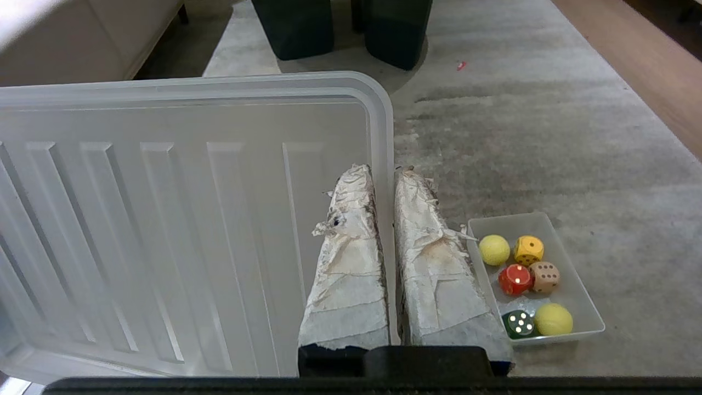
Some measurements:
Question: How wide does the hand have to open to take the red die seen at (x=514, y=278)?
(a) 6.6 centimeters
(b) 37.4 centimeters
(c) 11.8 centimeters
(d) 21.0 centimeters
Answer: a

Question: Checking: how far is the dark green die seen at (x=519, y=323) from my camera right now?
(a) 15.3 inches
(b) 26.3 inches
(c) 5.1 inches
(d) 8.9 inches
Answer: b

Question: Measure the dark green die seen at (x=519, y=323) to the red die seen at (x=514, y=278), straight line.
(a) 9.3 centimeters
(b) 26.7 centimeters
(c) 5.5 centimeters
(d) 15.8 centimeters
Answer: a

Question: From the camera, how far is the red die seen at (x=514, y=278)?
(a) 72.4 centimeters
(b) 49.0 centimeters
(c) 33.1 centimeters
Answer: a

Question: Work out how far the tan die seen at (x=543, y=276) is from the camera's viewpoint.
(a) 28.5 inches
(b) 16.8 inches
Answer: a

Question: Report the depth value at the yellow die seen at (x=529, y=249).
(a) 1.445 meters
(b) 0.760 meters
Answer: b

